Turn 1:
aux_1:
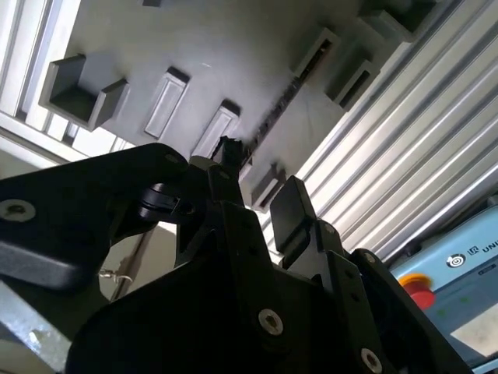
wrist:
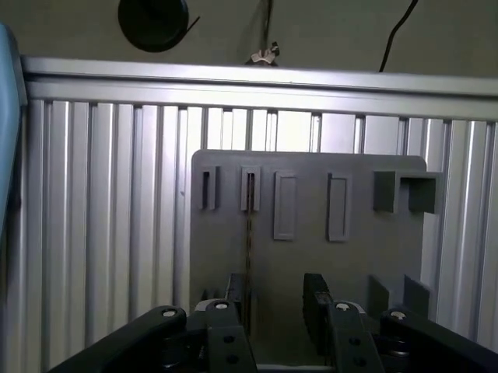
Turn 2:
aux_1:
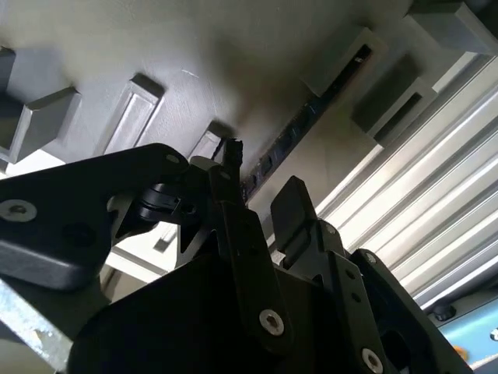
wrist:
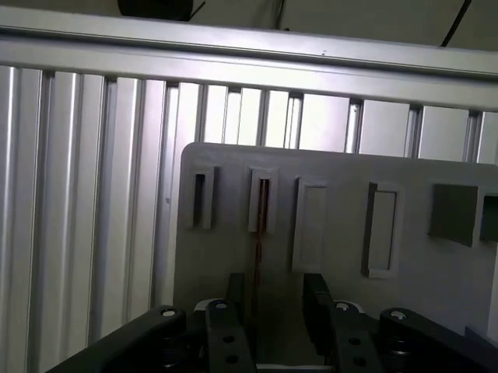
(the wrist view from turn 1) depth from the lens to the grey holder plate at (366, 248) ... 0.271 m
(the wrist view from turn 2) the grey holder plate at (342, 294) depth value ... 0.195 m
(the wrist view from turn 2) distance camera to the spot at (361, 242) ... 0.193 m
